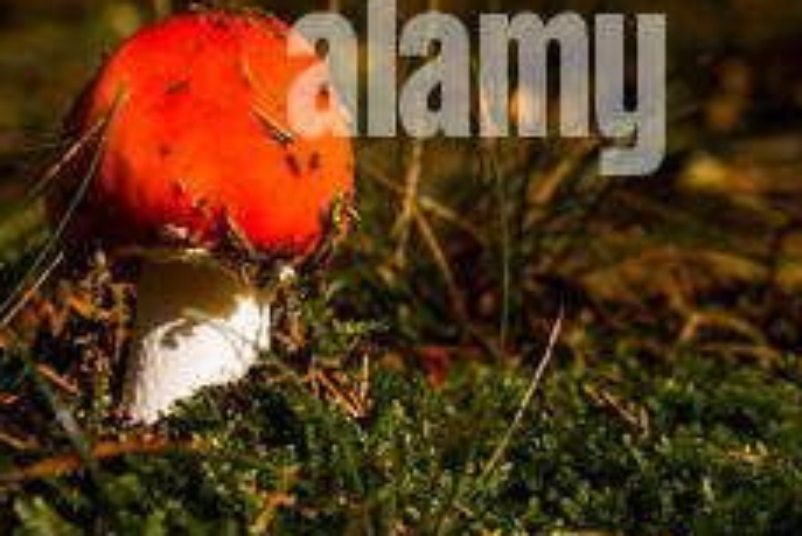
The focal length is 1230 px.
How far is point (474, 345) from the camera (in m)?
0.34
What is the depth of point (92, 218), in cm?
25.8
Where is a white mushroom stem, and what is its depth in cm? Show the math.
Position in the image: (190, 334)
Endpoints: (124, 415), (236, 275)
Apparent span = sqrt((236 - 124)**2 + (415 - 275)**2) = 179 px
True span ~ 4.0 cm
Distance from the camera = focal length * true span / apparent span = 1230 * 4.0 / 179 = 27.5 cm
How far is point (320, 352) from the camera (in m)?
0.28
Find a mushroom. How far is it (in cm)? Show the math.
Position in the image: (204, 190)
Endpoints: (162, 415), (229, 8)
Apparent span = sqrt((229 - 162)**2 + (415 - 8)**2) = 412 px
True span ~ 8.6 cm
Distance from the camera = focal length * true span / apparent span = 1230 * 8.6 / 412 = 25.7 cm
